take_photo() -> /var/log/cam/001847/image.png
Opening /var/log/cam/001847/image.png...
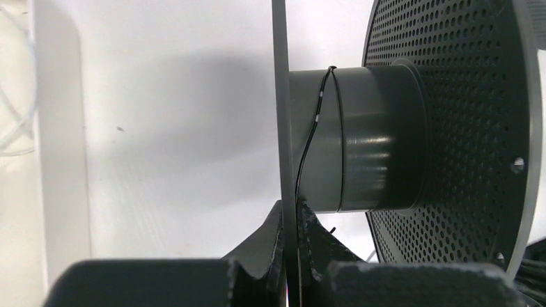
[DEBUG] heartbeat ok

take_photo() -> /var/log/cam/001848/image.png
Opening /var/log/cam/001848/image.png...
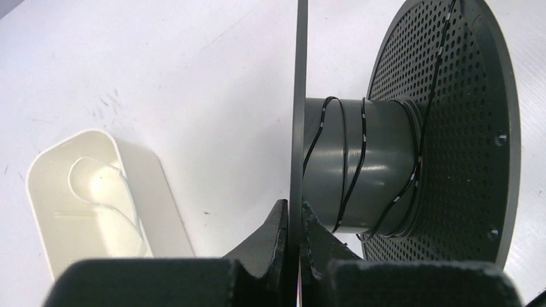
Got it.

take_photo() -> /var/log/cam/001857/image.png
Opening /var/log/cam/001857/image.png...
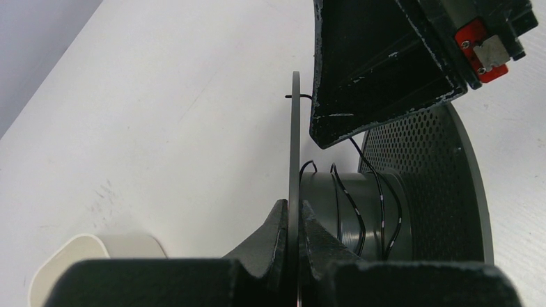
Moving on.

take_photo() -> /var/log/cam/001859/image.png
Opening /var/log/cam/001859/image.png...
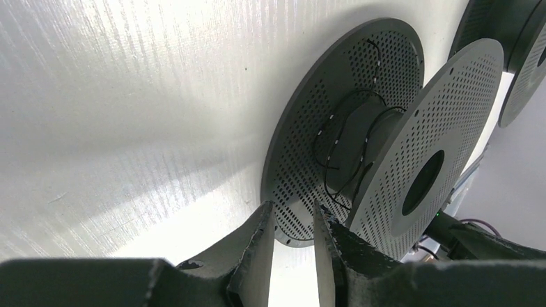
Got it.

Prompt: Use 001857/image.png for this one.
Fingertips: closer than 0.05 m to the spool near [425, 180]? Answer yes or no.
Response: No.

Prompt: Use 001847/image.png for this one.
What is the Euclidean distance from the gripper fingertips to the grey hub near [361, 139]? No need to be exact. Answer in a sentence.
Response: The grey hub near [361, 139] sits 0.05 m from the gripper's fingertips.

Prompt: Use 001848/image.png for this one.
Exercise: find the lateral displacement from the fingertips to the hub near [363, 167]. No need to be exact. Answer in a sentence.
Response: The left/right gap between the gripper fingers and the hub near [363, 167] measures 0.03 m right.

